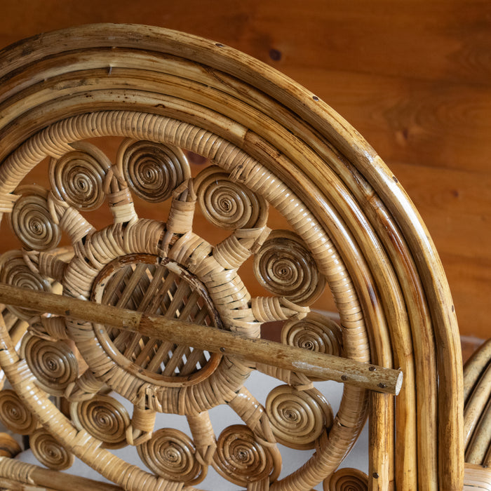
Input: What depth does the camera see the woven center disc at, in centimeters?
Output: roughly 88.0cm
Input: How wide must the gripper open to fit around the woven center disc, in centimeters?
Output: roughly 14.0cm
